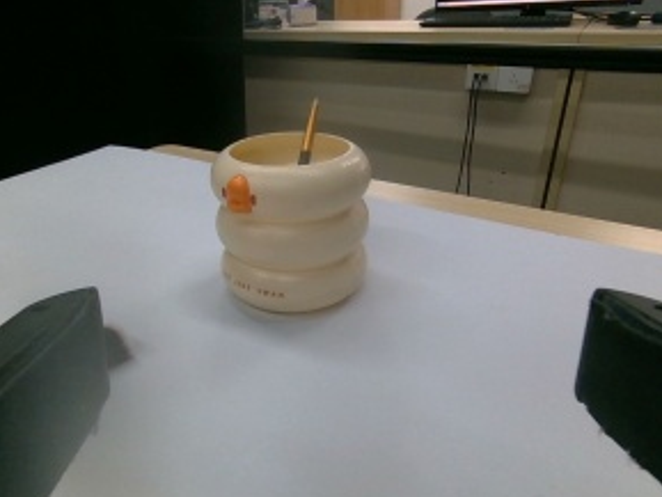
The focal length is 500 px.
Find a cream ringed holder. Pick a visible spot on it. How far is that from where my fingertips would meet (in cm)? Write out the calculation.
Where the fingertips would meet: at (336, 309), depth ≈ 11.2 cm
Cream ringed holder: at (294, 221), depth ≈ 29.3 cm
Ahead = object depth − fingertip depth = 29.3 − 11.2 = 18.1 cm
Right of the fingertips ≈ -1.0 cm
Down from the fingertips ≈ -3.9 cm
Total distance = √(ahead² + right² + down²) = √(18.1² + (-1.0)² + (-3.9)²) = 18.5 cm
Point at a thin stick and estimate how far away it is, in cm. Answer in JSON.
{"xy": [310, 131], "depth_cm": 34.6}
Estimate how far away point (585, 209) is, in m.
1.429
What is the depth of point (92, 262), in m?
0.405
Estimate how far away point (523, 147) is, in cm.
143.6
